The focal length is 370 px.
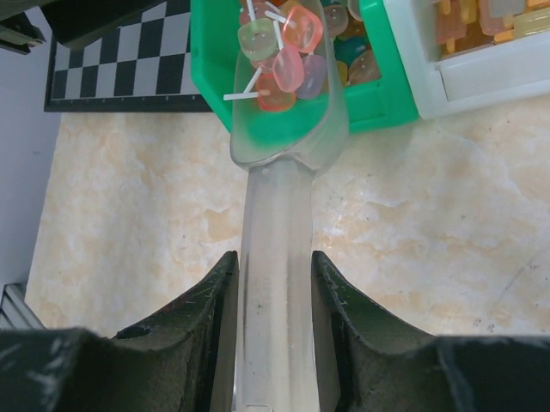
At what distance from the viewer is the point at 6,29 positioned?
0.18m

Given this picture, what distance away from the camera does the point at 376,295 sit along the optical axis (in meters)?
0.23

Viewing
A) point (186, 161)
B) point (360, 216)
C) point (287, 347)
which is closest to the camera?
point (287, 347)

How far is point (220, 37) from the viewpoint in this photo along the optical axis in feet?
0.80

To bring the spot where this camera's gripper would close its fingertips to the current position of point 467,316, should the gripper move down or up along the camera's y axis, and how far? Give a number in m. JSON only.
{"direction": "down", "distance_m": 0.040}

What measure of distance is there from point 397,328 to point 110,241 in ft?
1.32

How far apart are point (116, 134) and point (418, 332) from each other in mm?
418

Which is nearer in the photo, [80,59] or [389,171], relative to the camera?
[389,171]

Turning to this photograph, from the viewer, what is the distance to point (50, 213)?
20.11 inches

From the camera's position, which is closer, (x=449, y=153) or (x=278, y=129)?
(x=278, y=129)

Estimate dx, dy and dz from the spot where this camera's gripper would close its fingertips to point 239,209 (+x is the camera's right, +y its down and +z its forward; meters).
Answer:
(-0.030, -0.019, 0.158)

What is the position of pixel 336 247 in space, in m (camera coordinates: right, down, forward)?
(0.042, 0.028, 0.252)

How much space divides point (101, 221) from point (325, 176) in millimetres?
292

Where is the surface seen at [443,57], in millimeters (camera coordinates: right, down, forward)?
(85, -76, 185)

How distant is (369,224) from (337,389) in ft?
0.60

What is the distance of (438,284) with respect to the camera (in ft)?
0.69

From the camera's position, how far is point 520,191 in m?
0.19

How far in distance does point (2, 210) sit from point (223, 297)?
586 mm

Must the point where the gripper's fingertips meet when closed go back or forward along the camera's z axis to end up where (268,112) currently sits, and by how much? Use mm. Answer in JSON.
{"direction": "forward", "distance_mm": 24}

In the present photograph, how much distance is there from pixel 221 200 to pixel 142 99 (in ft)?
0.43

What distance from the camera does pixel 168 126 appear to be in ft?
1.20

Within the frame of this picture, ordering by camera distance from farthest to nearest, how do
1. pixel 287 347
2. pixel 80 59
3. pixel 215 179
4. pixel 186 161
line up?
pixel 80 59
pixel 186 161
pixel 215 179
pixel 287 347

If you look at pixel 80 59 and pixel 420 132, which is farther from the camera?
pixel 80 59

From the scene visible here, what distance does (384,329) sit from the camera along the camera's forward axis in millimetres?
75

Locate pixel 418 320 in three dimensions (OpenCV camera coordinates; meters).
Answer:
(0.086, 0.068, 0.217)

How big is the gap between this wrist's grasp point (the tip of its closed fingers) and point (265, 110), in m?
0.07

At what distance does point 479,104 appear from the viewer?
0.18 meters
